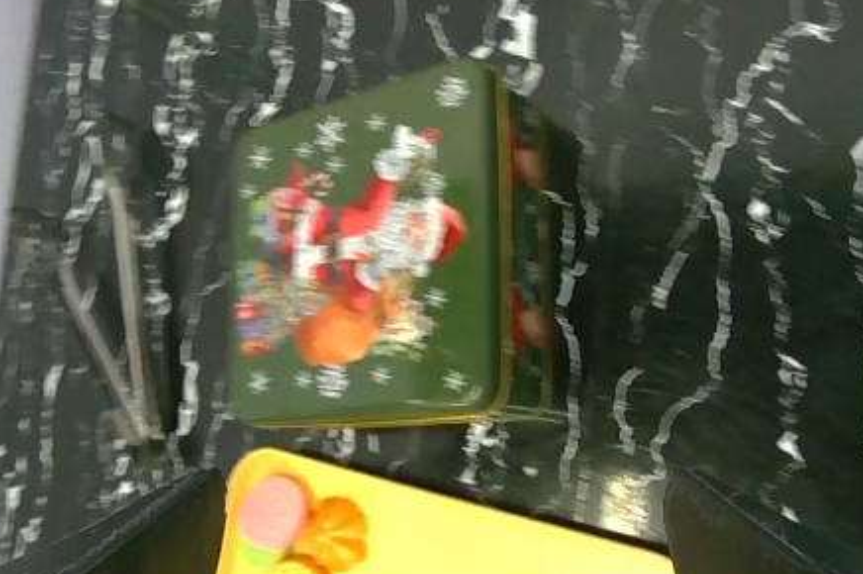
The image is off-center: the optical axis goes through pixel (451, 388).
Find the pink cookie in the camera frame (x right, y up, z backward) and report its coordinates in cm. (-10.6, -7.2, -46.6)
